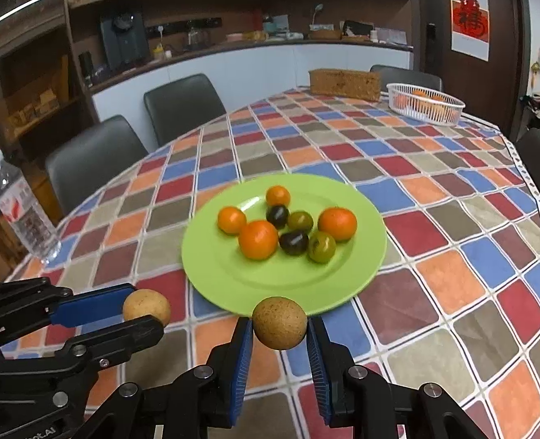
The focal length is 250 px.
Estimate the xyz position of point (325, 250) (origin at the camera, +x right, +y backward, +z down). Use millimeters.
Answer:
(51, -232, 28)

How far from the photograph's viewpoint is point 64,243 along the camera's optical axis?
0.36m

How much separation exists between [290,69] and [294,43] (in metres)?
0.24

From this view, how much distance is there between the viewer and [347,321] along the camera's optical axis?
197 mm

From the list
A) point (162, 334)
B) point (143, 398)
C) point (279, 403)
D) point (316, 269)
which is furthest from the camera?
point (316, 269)

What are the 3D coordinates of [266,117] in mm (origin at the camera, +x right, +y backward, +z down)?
(-10, -674, -287)

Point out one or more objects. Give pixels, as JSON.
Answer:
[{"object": "water bottle", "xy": [22, 210]}]

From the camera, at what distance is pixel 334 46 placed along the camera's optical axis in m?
1.55

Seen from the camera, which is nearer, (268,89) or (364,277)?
(364,277)

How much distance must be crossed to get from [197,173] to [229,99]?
44.33 inches

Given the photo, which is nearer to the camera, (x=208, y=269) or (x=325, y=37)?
(x=208, y=269)

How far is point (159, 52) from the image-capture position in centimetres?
120.6

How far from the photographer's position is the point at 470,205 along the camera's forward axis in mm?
298

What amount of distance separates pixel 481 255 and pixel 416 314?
13.6cm

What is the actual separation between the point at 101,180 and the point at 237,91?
3.211ft

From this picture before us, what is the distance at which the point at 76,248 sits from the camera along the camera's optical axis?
33.4 cm

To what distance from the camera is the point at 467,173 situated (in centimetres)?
37.3

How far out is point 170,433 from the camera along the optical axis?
0.143 ft
